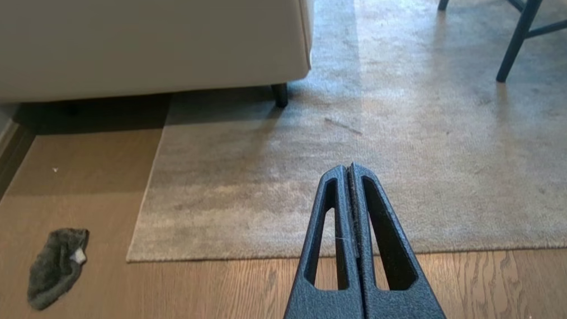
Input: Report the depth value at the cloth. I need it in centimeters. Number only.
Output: 80.5
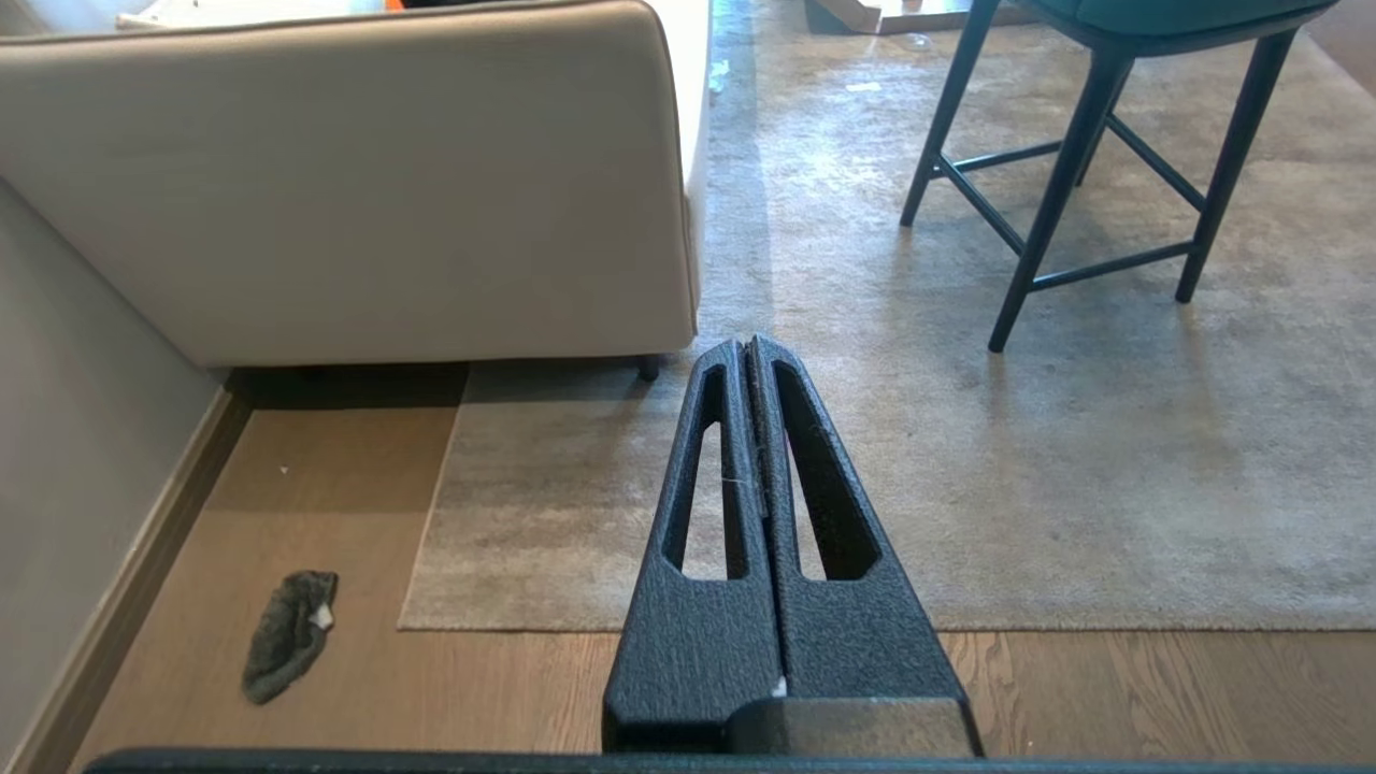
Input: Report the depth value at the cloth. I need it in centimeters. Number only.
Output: 99.0
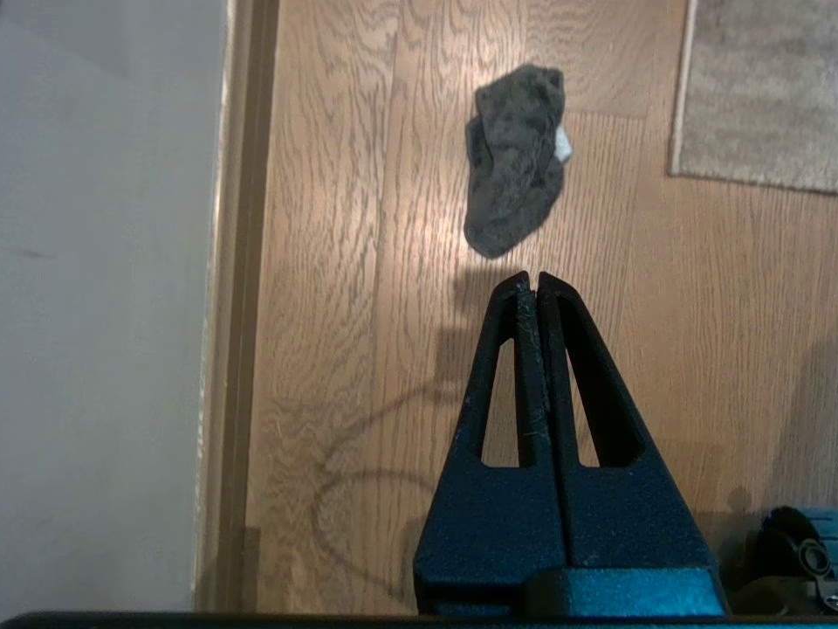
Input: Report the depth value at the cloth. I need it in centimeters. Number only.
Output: 50.6
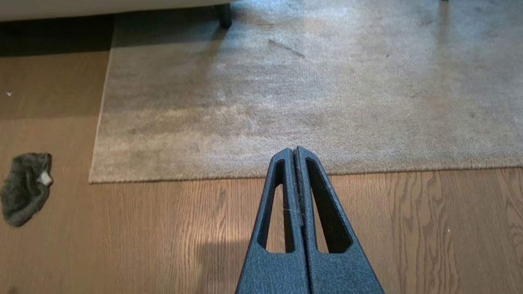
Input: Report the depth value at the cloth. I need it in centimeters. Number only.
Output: 74.0
